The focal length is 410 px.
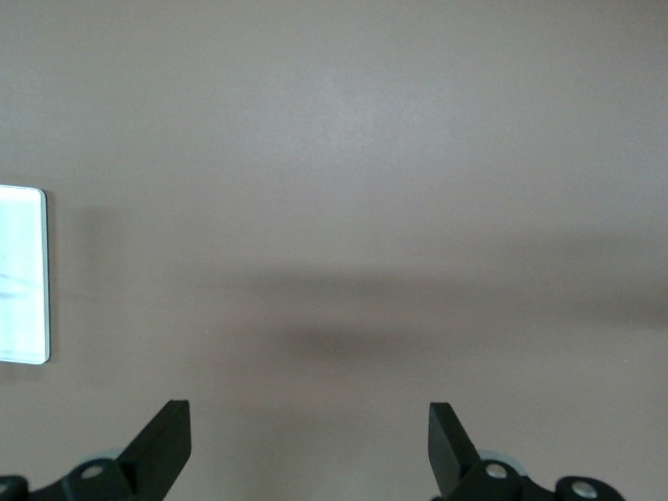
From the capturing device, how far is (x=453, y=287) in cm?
52.1

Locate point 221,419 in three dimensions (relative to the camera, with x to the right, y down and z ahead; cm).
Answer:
(-16.3, 23.1, 56.7)

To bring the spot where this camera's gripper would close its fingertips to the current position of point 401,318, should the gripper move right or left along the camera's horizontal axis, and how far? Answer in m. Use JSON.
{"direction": "right", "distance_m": 0.094}

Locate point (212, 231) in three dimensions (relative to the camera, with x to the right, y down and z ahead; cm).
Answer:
(-16.1, -3.1, 52.2)

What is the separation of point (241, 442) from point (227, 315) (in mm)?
188

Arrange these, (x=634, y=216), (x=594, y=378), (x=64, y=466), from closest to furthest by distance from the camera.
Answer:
(x=634, y=216) < (x=594, y=378) < (x=64, y=466)

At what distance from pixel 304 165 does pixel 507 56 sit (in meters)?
0.272

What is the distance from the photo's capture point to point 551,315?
52.2cm

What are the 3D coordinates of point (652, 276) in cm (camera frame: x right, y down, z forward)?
(40.0, 2.7, 50.8)

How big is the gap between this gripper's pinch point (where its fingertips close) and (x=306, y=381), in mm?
404

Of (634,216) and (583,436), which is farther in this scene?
(583,436)

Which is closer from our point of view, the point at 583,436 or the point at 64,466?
the point at 583,436

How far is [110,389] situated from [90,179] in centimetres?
29.3

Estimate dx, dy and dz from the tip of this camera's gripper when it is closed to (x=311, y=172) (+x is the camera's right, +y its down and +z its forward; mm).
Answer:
(-22, -165, 340)

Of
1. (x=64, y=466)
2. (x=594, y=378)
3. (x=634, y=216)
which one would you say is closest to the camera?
(x=634, y=216)

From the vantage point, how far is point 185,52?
486 mm

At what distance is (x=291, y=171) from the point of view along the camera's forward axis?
0.505 meters

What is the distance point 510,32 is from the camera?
467mm

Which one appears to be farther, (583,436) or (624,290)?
(583,436)

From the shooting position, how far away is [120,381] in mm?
564

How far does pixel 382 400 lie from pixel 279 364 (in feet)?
0.489

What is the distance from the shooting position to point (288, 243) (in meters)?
0.520

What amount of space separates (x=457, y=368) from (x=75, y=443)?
55.7 centimetres

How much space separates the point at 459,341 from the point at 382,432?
167 mm

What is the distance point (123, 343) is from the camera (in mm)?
554

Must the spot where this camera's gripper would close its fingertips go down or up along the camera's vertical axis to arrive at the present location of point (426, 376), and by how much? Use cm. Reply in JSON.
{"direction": "down", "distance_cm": 10.1}

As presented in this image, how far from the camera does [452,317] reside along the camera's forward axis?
0.528m
